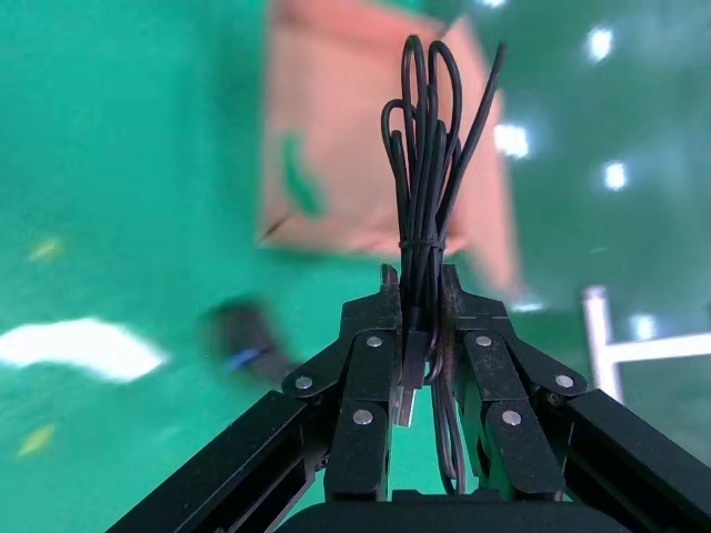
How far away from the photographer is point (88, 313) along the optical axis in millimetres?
341

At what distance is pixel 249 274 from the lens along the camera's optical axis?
15.60 inches

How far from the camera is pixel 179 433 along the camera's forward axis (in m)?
0.347

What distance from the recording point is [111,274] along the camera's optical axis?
1.156 ft

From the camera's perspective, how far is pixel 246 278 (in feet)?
1.294

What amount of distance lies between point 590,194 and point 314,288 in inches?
16.87

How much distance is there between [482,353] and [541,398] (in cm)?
1.5

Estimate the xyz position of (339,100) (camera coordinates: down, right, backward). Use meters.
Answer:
(-0.164, -0.015, -0.482)

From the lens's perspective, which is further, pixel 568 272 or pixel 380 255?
pixel 568 272

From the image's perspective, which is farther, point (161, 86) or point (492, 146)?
point (492, 146)

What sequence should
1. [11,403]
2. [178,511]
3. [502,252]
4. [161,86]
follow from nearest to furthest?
[178,511], [11,403], [161,86], [502,252]

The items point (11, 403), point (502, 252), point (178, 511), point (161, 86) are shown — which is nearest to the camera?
point (178, 511)

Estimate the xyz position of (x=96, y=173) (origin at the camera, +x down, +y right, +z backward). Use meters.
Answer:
(-0.067, -0.188, -0.364)

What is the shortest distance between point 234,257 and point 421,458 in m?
0.233

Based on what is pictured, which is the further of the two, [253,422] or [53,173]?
[53,173]

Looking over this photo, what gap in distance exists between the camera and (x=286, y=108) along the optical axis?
1.482ft

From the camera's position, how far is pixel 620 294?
2.005 feet

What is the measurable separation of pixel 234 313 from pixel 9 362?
143mm

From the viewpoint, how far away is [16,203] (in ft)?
1.107

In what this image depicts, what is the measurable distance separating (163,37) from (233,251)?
19.1cm

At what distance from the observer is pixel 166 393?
1.145 ft

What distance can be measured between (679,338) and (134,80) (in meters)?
0.723

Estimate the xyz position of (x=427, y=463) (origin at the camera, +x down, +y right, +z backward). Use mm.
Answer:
(172, 63, -417)
